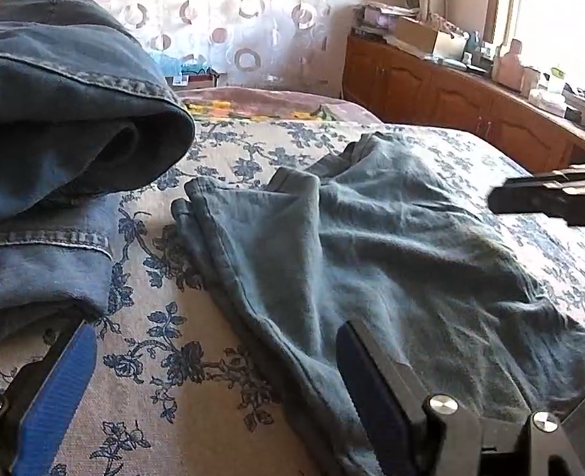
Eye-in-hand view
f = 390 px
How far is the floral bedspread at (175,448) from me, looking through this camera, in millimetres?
Approximately 127 millimetres.
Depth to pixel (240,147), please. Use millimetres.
342 millimetres or so.
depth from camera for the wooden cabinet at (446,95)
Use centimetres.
Somewhere near 162.4 centimetres.
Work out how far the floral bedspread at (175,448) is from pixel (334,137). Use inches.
Somewhere around 13.4 inches.
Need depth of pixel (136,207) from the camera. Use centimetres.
That's 24.4 centimetres.
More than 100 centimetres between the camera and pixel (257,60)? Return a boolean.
True
